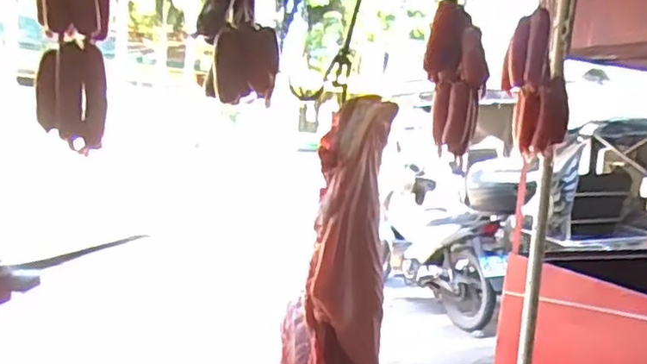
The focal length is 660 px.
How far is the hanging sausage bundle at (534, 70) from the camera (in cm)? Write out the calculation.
Edges: (520, 19), (549, 148)
Actual span ~ 18.9 cm
Span in the image = sqrt((549 - 520)**2 + (148 - 19)**2) = 132 px
Depth = focal length * actual span / span in the image = 660 * 18.9 / 132 = 94.5 cm
